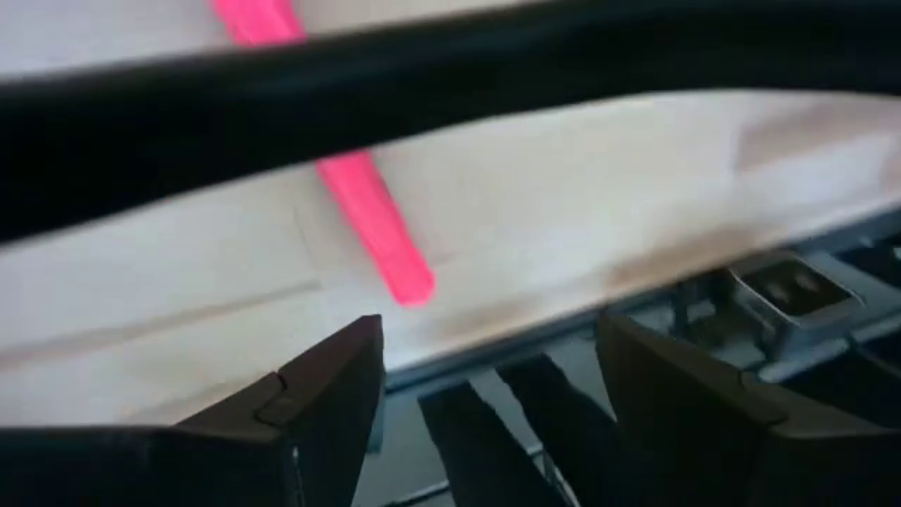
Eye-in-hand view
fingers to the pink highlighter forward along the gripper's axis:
5 cm
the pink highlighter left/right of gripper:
Left
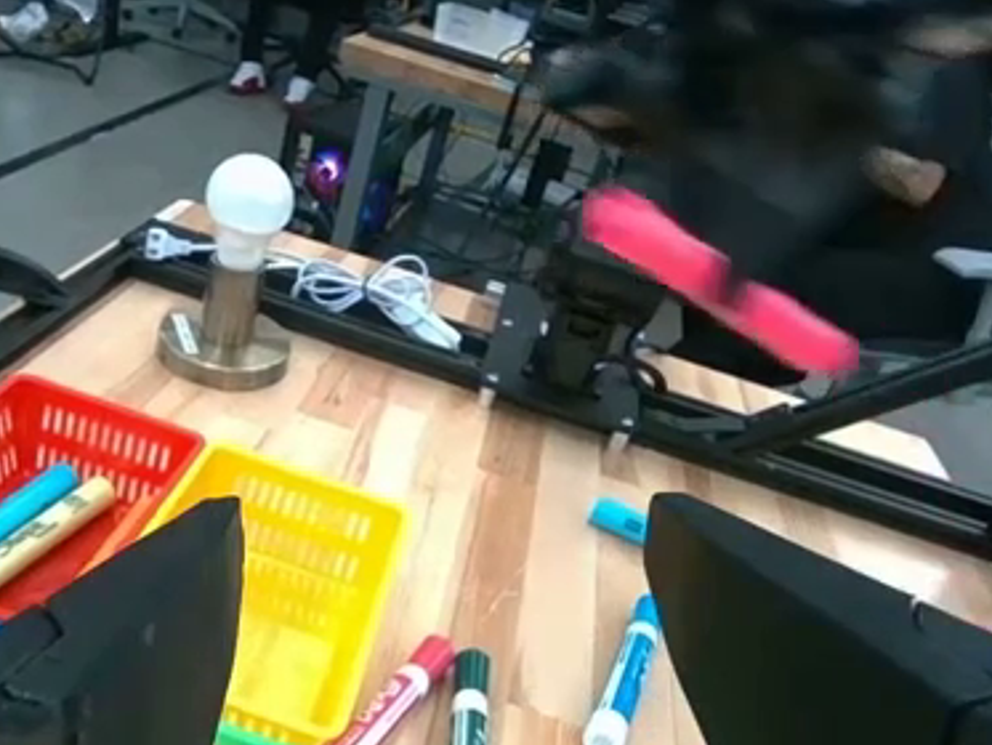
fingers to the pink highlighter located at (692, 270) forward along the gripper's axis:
18 cm
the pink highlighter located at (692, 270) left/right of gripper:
Right
